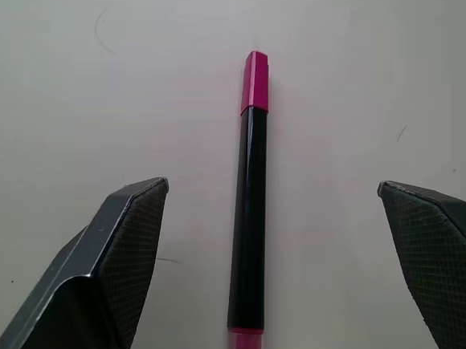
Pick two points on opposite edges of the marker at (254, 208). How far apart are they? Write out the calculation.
Real span ≈ 1.1 cm
Edges: (235, 208), (265, 209)
Span in the image = √((265 − 235)² + (209 − 208)²) = 30 px
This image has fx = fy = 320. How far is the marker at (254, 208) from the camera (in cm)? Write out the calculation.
Distance from the camera = focal length × real span ÷ span in the image = 320 × 1.1 ÷ 30 = 11.7 cm
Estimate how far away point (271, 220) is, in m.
0.129
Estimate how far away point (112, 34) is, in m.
0.142
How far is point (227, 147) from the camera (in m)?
0.136
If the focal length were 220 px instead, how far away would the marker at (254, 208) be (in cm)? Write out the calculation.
Distance from the camera = focal length × real span ÷ span in the image = 220 × 1.1 ÷ 30 = 8.1 cm
